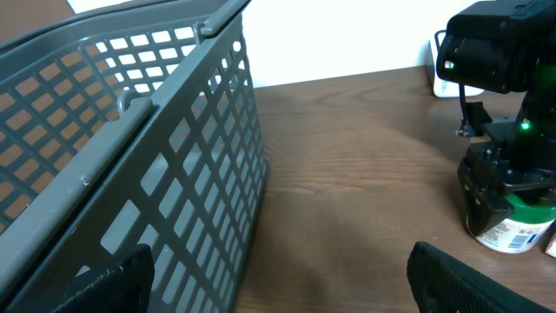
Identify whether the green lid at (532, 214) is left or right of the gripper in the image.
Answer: Right
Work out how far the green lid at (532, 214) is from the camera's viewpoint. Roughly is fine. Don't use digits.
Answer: Twenty-six centimetres
